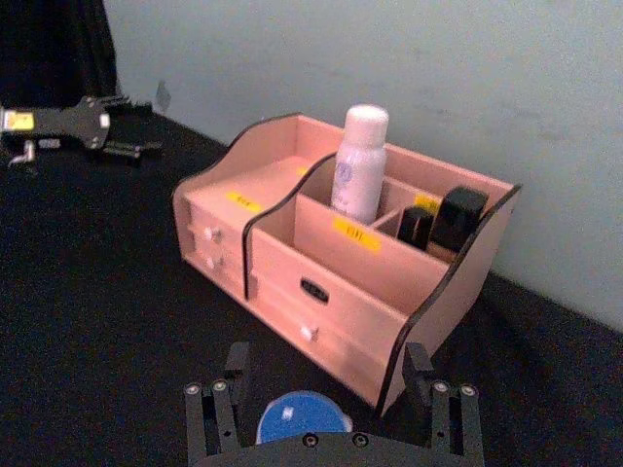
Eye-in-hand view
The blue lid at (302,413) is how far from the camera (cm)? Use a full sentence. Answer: From where the picture was taken, the blue lid at (302,413) is about 23 centimeters away.
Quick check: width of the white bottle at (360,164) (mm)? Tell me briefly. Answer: Width-wise, the white bottle at (360,164) comes in at 40 millimeters.
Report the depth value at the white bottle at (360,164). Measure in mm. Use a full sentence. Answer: Seen from the camera, the white bottle at (360,164) lies at a depth of 322 millimeters.
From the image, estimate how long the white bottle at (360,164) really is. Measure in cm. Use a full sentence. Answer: From one end to the other, the white bottle at (360,164) is roughly 10 centimeters.
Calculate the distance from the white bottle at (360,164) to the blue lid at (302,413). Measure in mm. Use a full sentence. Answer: The distance of the white bottle at (360,164) from the blue lid at (302,413) is about 196 millimeters.
